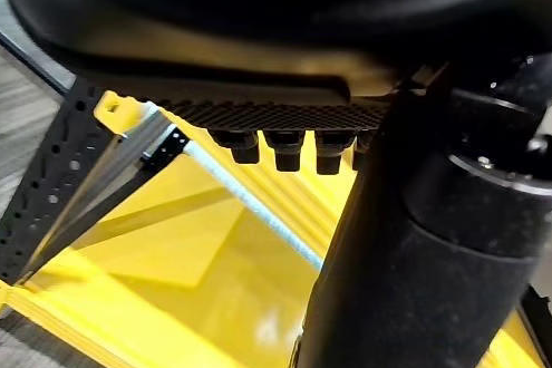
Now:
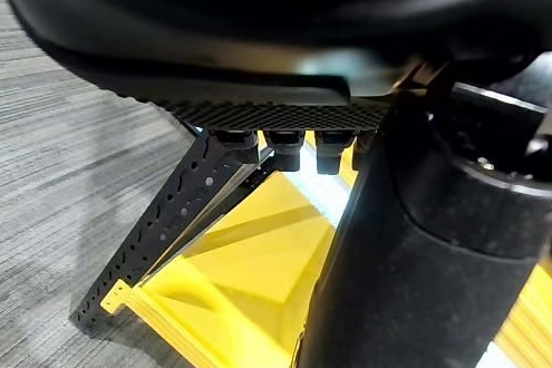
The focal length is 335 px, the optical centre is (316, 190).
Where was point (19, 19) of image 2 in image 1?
on the gripper
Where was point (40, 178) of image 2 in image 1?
out of view
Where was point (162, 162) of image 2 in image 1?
hidden
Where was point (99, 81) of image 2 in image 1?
on the gripper
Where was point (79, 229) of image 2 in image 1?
out of view
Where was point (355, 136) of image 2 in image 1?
on the gripper
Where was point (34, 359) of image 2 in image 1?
out of view
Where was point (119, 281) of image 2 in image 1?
out of view
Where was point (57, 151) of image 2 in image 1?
out of view
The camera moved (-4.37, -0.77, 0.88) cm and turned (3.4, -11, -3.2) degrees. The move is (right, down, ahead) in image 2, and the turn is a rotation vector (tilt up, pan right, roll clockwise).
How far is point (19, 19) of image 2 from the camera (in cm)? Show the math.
In image 1: it moves with the camera, so can't triangulate
Depth by eye: about 5.3 cm
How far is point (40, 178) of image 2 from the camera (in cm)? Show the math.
In image 1: out of view, so can't triangulate
Depth by eye: about 61.8 cm
